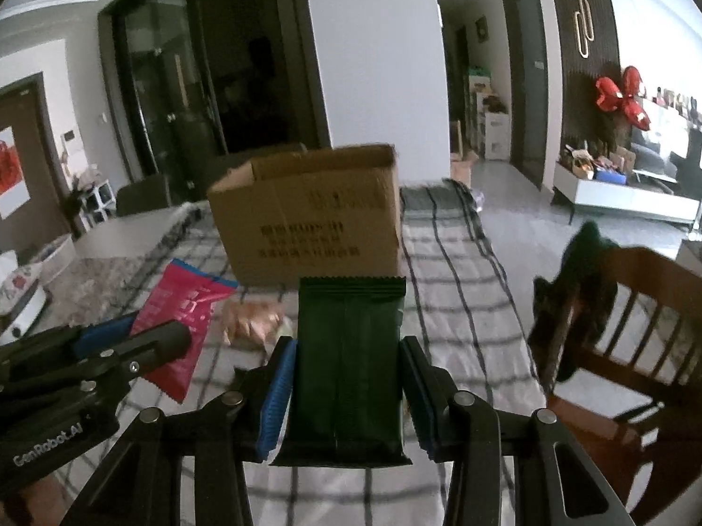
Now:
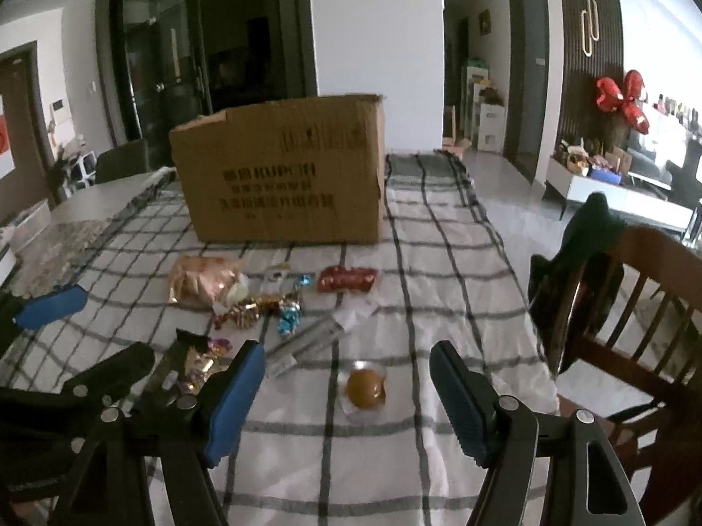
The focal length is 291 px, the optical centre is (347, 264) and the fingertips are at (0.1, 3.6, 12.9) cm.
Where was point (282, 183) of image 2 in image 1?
[314, 237]
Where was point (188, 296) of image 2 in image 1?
[240, 338]
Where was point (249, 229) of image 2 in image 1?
[284, 274]
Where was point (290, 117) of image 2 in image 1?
[318, 182]
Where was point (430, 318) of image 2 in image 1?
[443, 348]
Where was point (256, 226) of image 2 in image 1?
[291, 272]
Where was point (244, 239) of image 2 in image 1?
[279, 282]
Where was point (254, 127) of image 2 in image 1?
[287, 190]
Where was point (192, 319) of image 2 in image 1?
[246, 358]
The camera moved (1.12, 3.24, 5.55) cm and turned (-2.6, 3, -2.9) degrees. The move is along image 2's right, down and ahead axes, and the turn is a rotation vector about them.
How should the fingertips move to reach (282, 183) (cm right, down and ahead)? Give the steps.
In image 1: (314, 237)
Lens distortion: too large to triangulate
Estimated depth ≈ 27.8 cm
Right of the camera ≈ -6.6 cm
Down from the camera ≈ -8.1 cm
Offset = (right, down, depth) - fingertips = (-6.6, -8.1, 27.8) - (0.1, 3.6, 12.9) = (-6.7, -11.7, 14.9) cm
Is that point where the fingertips would close? no
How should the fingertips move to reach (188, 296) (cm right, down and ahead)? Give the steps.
In image 1: (240, 338)
Lens distortion: too large to triangulate
Estimated depth ≈ 25.1 cm
Right of the camera ≈ -15.4 cm
Down from the camera ≈ 3.1 cm
Offset = (right, down, depth) - fingertips = (-15.4, 3.1, 25.1) - (0.1, 3.6, 12.9) = (-15.5, -0.5, 12.2) cm
Is that point where the fingertips would close? no
